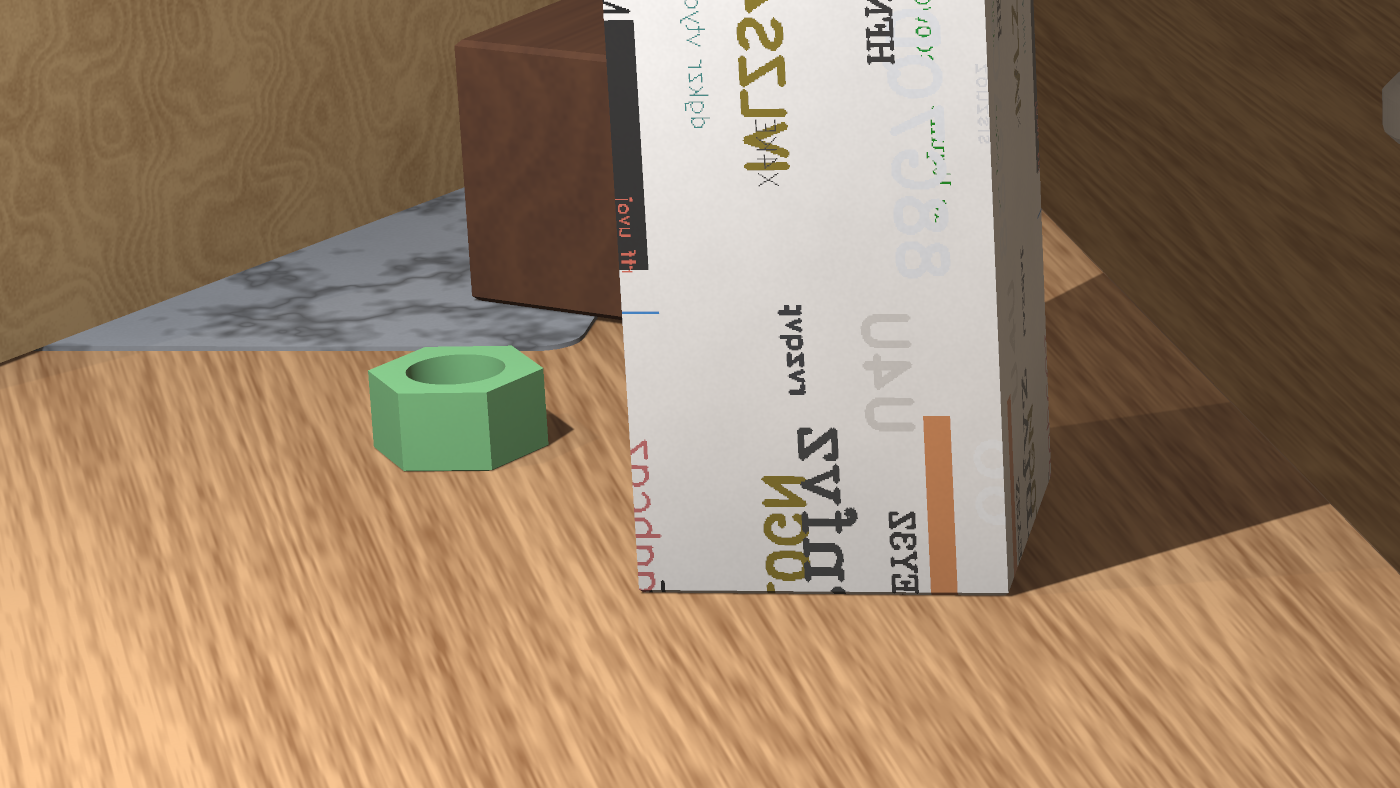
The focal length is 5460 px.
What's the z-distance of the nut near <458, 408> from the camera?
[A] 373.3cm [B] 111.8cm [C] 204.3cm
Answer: [B] 111.8cm
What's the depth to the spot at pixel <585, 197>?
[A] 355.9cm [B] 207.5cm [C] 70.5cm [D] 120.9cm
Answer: [D] 120.9cm
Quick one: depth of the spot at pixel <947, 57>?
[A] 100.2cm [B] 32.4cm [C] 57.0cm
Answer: [A] 100.2cm
